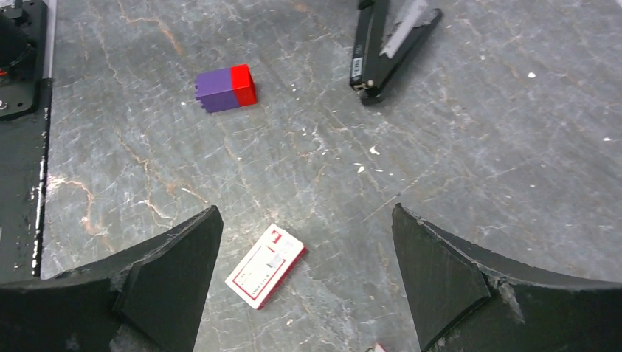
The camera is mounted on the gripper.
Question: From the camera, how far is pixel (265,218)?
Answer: 31.2 cm

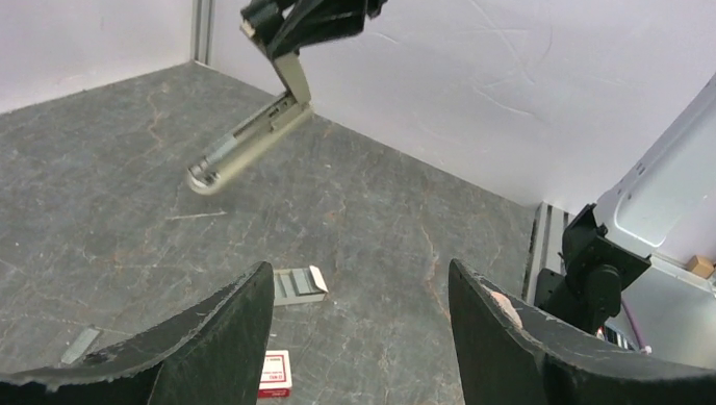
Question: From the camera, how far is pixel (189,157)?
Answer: 62.4 cm

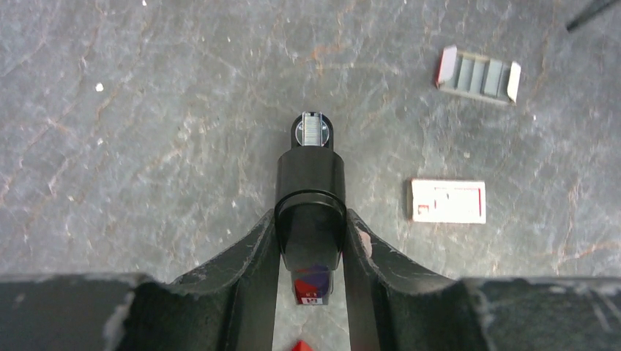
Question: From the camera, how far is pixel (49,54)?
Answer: 31.4 cm

